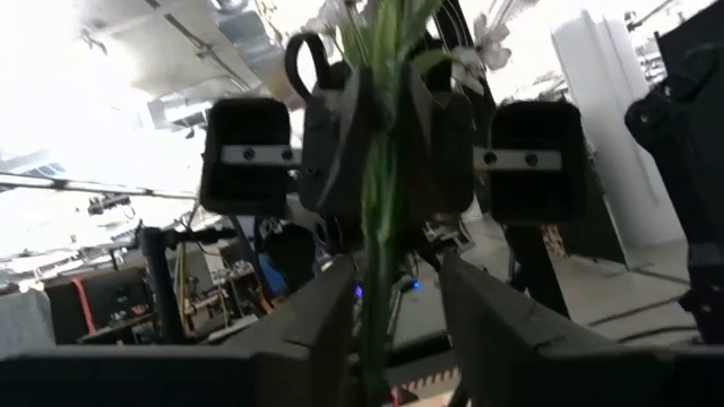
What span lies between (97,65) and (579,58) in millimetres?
4302

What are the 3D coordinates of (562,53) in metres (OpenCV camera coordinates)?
(2.020, -1.568, 3.713)

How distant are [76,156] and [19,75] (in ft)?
4.352

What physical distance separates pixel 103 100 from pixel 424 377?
368.9cm

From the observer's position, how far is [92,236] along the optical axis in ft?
15.328

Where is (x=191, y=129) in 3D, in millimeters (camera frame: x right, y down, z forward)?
(-1781, -796, 3743)

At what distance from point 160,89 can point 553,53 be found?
13.063ft

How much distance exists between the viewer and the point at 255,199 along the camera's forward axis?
0.189 metres

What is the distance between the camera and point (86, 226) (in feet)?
15.322

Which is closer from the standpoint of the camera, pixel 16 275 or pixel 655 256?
pixel 655 256

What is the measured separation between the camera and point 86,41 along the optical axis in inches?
100.65

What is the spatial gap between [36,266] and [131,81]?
2957mm

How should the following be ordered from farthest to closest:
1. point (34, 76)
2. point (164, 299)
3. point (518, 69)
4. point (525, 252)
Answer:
point (518, 69) → point (34, 76) → point (164, 299) → point (525, 252)

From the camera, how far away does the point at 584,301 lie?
309.2 cm

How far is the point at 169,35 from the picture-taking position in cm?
279.8

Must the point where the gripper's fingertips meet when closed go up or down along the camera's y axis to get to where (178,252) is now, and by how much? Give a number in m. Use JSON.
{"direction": "down", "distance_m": 0.109}

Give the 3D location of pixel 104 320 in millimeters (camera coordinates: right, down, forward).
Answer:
(-2426, 1059, 3374)

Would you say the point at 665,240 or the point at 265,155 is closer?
the point at 265,155

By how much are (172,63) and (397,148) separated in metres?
3.638

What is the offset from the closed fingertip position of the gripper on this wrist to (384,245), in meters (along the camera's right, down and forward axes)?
(-0.003, -0.004, 0.028)

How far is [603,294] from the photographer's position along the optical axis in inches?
121.74

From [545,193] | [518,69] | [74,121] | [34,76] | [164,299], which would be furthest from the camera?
[518,69]

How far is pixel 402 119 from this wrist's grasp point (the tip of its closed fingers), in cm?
4.8

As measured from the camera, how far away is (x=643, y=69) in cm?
344.9

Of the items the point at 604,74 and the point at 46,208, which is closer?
the point at 604,74

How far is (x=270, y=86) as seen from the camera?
11.585 ft

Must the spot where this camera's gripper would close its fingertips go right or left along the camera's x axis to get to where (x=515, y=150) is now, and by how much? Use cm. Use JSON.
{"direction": "right", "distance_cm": 6.3}
